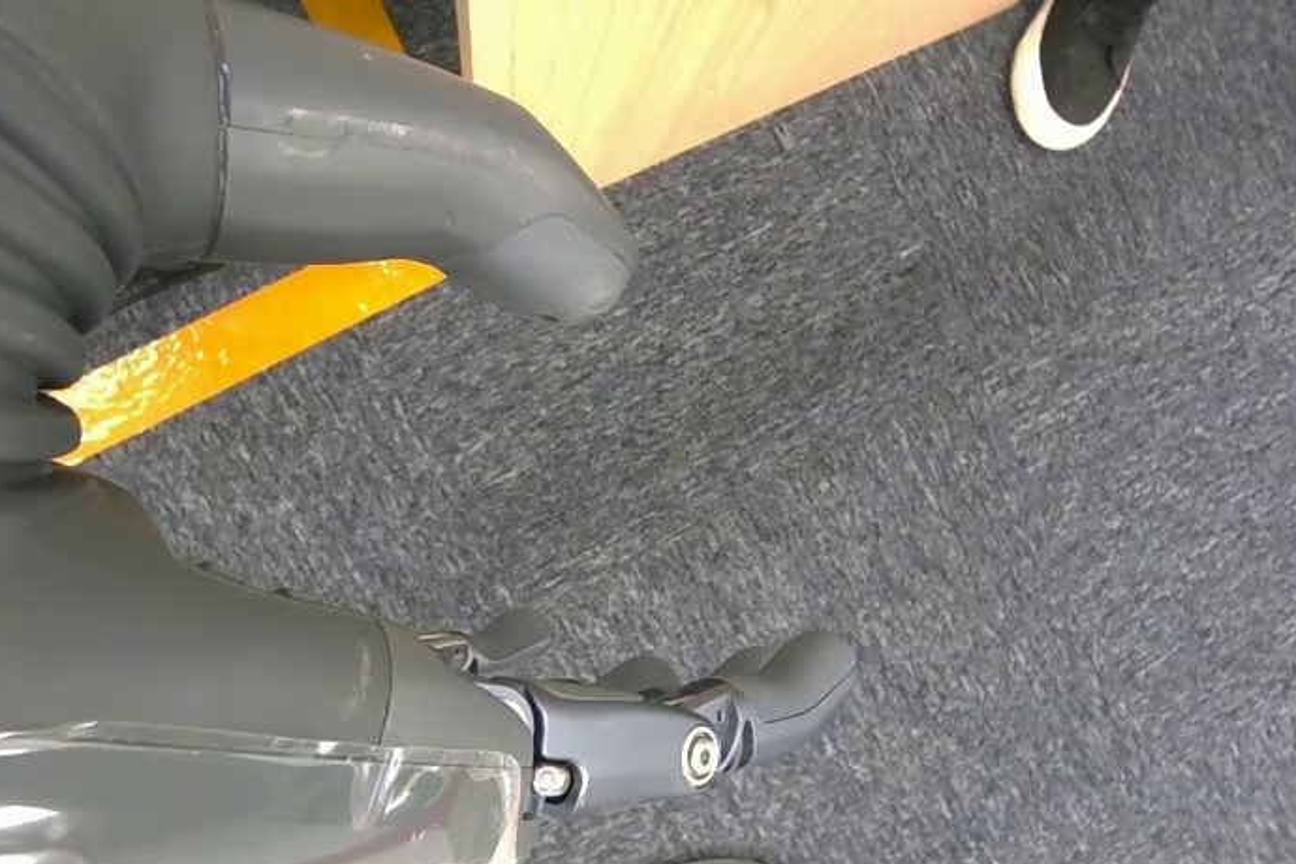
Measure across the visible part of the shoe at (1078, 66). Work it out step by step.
Actual size: about 10.8 cm
Opposite edges: (1017, 47), (1124, 82)
Apparent size = sqrt((1124 - 1017)^2 + (82 - 47)^2) = 113 px
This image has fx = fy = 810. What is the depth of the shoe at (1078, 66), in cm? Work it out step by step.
Distance from the camera = focal length * actual size / apparent size = 810 * 10.8 / 113 = 77.4 cm
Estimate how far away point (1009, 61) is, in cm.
79.8
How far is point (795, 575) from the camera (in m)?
0.793
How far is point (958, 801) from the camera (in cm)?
83.1
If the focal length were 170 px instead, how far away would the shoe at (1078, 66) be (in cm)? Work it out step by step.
Distance from the camera = focal length * actual size / apparent size = 170 * 10.8 / 113 = 16.2 cm
